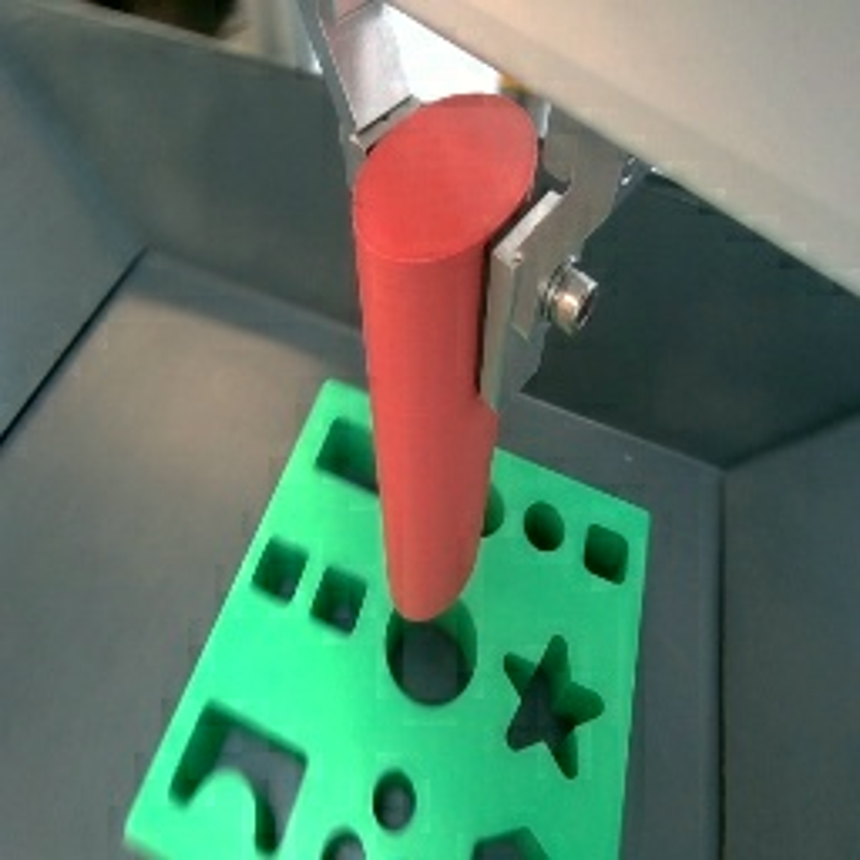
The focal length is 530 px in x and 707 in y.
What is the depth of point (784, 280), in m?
0.326
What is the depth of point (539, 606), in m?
0.307
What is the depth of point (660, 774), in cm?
31.4
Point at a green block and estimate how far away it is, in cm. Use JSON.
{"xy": [498, 727], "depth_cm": 27.7}
